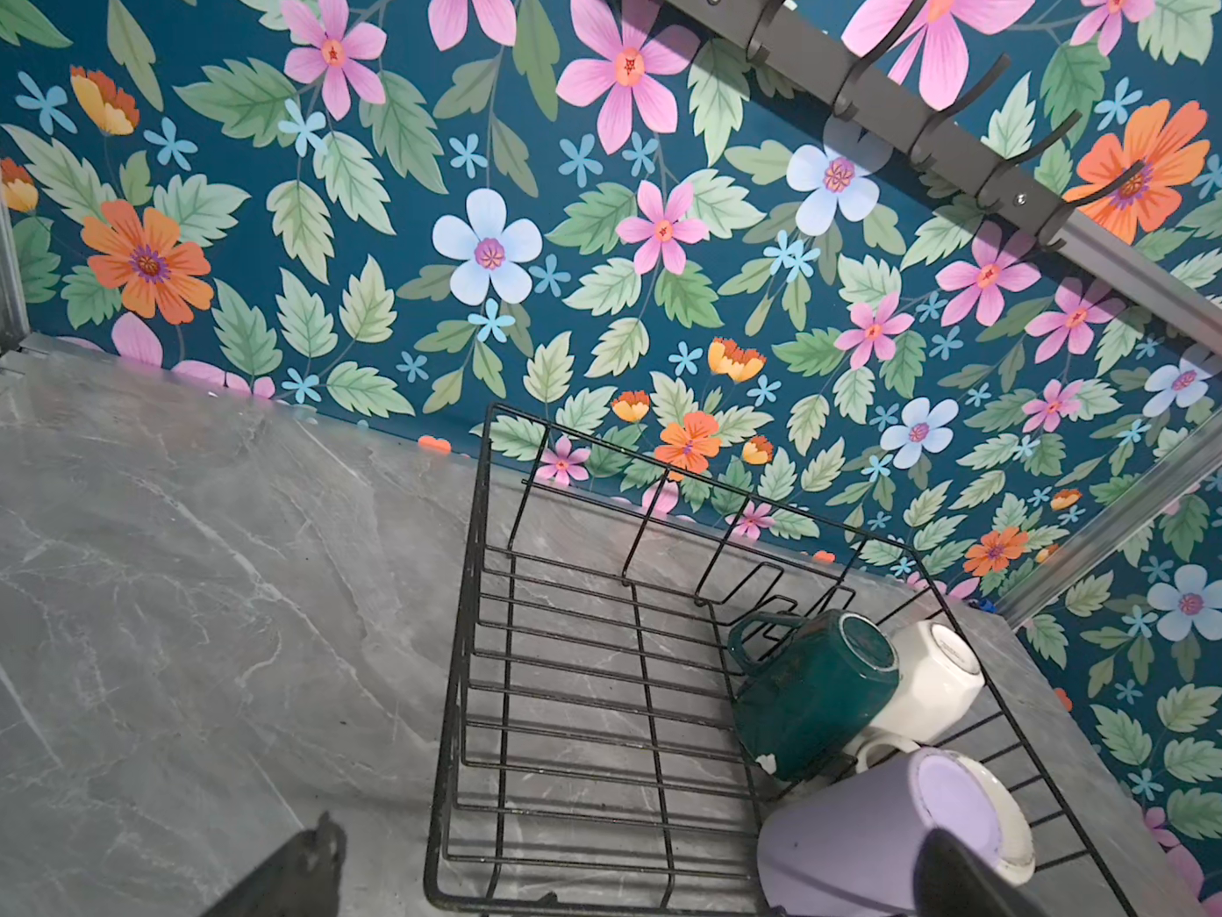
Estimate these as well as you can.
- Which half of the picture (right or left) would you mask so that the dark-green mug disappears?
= right
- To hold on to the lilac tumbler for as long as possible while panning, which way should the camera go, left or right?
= right
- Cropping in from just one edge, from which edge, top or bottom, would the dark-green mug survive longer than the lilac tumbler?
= bottom
